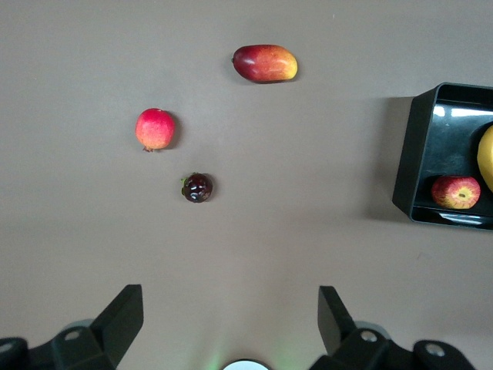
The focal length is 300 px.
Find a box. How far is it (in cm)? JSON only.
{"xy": [451, 116], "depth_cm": 59.1}
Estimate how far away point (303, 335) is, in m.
0.698
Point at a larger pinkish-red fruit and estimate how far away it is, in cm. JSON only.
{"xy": [155, 126], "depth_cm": 56.3}
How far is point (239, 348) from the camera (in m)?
0.715
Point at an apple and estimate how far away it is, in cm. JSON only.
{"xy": [452, 192], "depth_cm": 55.4}
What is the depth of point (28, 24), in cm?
60.3
